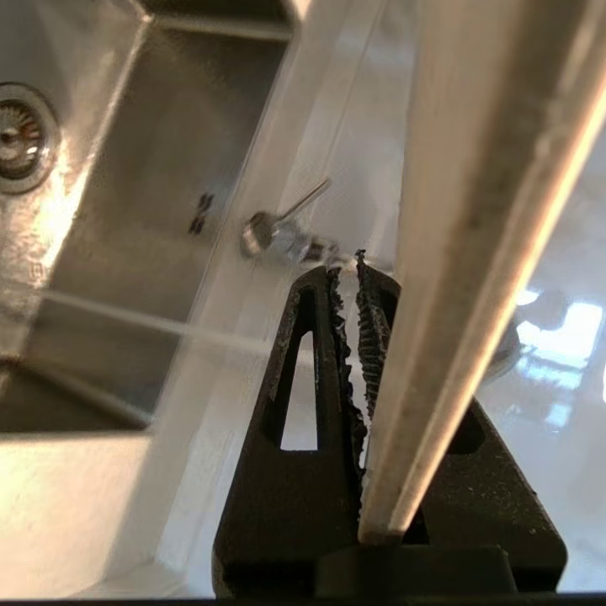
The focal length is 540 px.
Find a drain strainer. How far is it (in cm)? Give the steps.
Position in the image: (13, 135)
Endpoints: (12, 83), (12, 193)
Size in the image = 193 - 83 = 110 px
True size ≈ 11.0 cm
Distance from the camera = focal length · true size / size in the image = 540 · 11.0 / 110 = 54.0 cm
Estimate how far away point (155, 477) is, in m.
0.625
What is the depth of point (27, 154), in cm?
58.1
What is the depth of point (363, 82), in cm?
72.5
